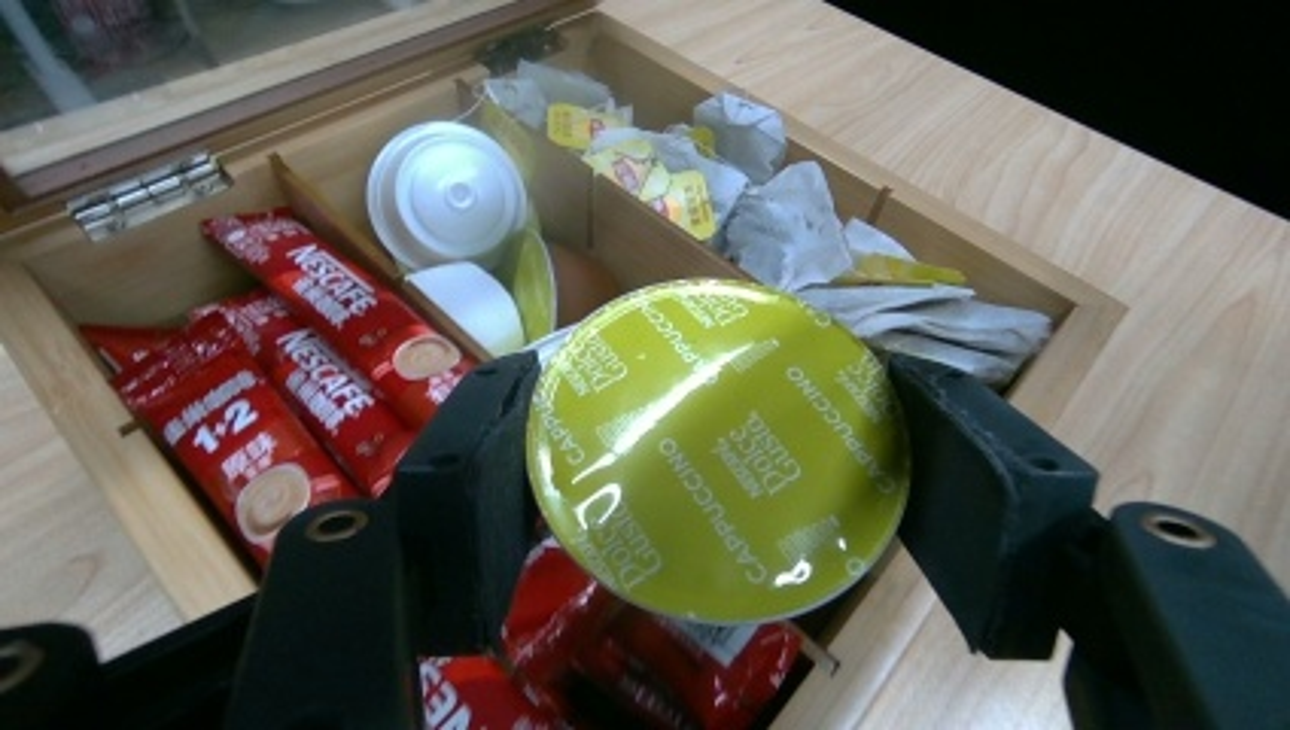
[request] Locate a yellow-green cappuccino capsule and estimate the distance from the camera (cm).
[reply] (713, 448), 7.8 centimetres
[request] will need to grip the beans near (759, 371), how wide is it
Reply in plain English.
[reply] I'd need a view that shows the beans, and this one doesn't.
